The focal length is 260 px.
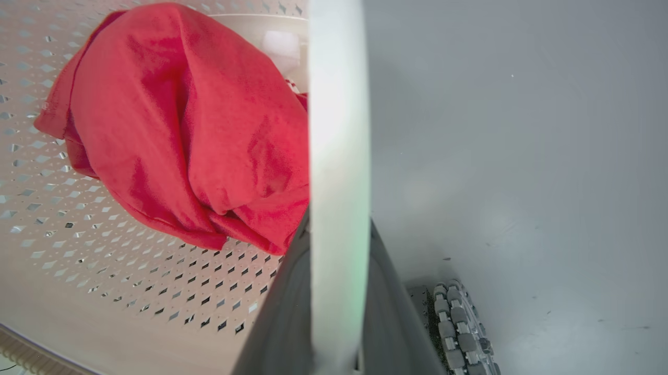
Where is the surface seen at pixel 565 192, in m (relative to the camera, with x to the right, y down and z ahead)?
(0.355, 0.012, 0.377)

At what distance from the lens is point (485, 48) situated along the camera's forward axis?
1.205 ft

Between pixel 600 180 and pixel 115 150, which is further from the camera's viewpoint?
pixel 600 180

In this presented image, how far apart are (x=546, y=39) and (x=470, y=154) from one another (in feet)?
0.605

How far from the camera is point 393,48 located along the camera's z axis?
1.291 ft

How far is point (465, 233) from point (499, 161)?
0.130 metres

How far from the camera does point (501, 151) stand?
0.388 m

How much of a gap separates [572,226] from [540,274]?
94 mm

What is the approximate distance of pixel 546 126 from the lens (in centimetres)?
36.3

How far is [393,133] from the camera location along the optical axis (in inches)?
16.67

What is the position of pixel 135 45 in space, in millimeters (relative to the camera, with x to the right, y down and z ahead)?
(-147, -105, 188)

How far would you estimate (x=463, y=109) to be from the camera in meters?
0.391

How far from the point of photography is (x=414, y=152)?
0.423 metres

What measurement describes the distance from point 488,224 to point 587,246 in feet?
0.502

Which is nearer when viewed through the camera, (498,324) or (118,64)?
(118,64)

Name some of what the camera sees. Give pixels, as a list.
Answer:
- white handle (339, 130)

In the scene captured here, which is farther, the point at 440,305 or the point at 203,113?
the point at 440,305

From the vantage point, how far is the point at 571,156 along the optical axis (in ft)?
1.189
